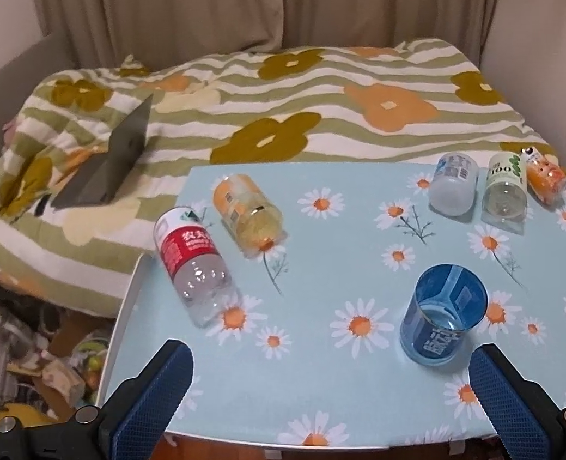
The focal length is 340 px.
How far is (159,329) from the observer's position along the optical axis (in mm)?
345

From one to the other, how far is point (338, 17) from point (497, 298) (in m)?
1.490

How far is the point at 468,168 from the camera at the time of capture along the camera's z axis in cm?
38.8

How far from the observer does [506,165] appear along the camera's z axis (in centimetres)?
38.3

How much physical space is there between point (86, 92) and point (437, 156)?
3.940ft

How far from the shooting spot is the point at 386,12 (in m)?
1.312

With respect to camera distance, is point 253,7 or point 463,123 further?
point 253,7

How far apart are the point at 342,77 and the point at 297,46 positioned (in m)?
0.556

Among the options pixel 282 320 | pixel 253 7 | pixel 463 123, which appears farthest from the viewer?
pixel 253 7

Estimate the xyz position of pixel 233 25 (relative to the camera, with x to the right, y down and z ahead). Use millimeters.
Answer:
(-256, -934, 1331)

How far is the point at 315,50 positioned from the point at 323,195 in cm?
105.3

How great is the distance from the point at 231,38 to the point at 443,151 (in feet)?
3.874

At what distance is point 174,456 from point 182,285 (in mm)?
893

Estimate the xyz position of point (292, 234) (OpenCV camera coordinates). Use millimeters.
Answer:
(12, 5, 422)

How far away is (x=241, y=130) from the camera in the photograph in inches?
37.93

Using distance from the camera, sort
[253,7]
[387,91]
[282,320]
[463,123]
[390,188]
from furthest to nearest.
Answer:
[253,7], [387,91], [463,123], [390,188], [282,320]

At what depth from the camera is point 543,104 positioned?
88.6cm

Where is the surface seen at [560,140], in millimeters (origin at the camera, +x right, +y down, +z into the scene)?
(919, -328, 819)

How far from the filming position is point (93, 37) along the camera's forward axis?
4.276 ft

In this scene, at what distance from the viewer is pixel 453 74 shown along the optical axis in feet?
3.527

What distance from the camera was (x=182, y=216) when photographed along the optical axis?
382mm

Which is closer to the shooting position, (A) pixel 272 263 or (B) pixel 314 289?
(B) pixel 314 289
